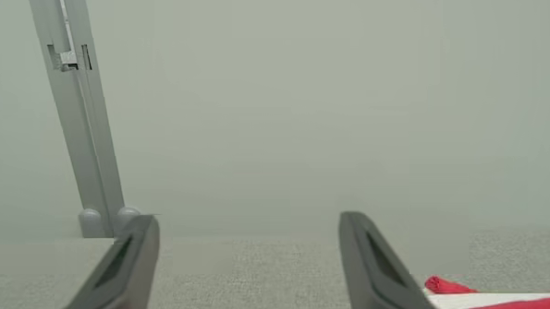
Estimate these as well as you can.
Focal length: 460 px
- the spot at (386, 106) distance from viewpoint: 0.68 m
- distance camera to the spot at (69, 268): 0.37 m
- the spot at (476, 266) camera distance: 0.39 m
